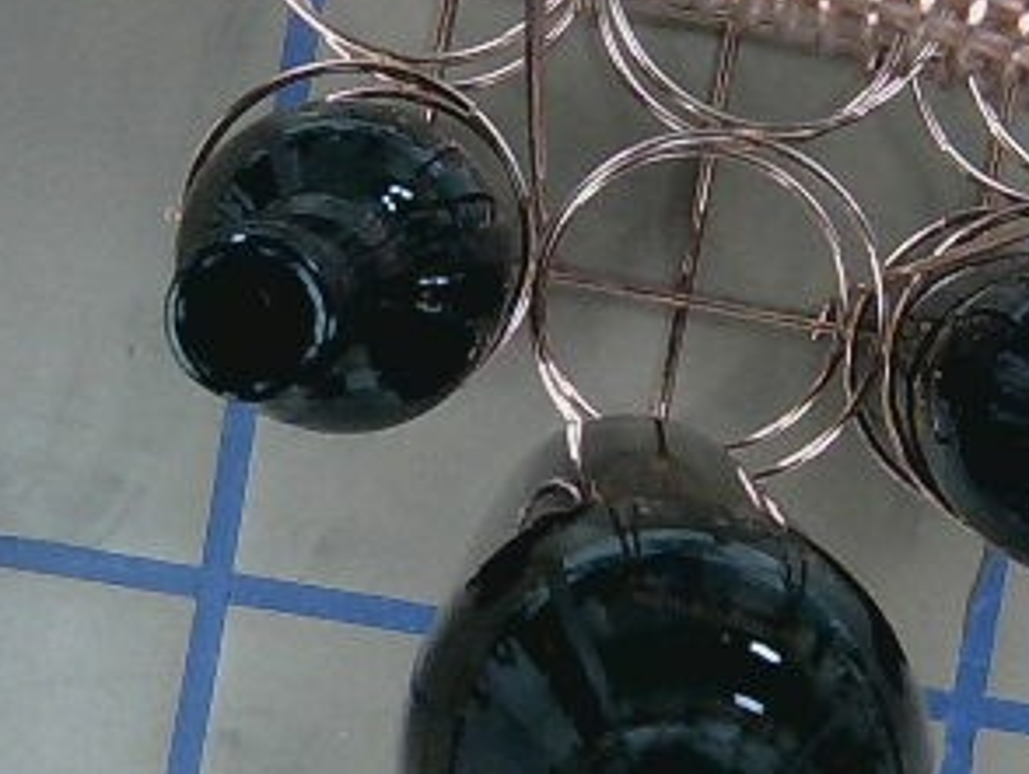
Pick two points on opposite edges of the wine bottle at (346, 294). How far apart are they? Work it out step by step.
True size ≈ 6.7 cm
Edge pixels: (346, 103), (346, 429)
Size in the image = 429 − 103 = 326 px
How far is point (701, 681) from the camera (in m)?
0.196
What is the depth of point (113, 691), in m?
0.502
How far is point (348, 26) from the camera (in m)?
0.495
